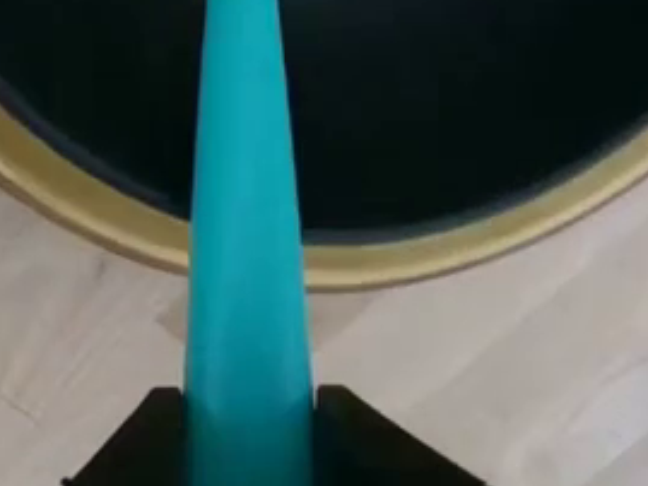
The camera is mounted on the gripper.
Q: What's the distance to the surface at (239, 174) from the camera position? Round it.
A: Approx. 11 centimetres
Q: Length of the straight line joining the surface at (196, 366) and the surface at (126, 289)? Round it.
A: Approx. 11 centimetres
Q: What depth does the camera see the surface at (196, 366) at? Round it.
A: Approx. 10 centimetres
